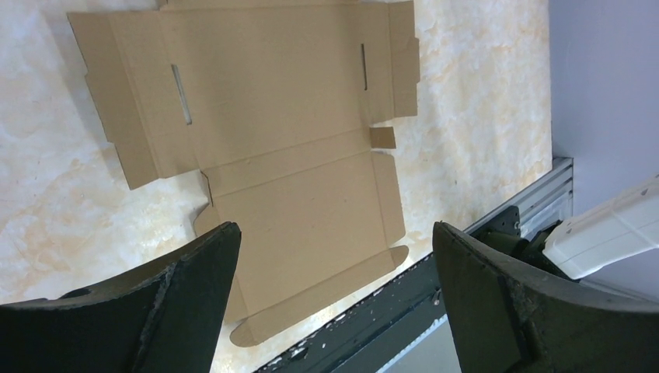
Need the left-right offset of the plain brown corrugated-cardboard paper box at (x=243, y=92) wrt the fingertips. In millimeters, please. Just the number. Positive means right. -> -86
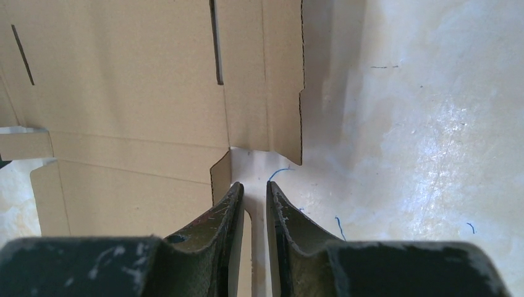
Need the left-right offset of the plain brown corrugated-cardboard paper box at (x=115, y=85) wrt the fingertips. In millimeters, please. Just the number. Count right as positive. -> -109
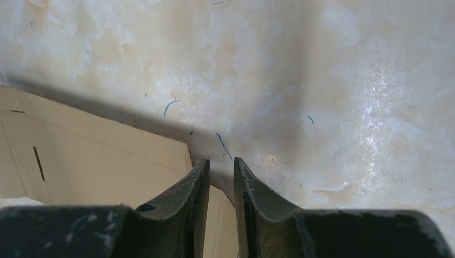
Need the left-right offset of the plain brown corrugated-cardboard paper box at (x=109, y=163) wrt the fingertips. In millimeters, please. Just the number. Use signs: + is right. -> -107
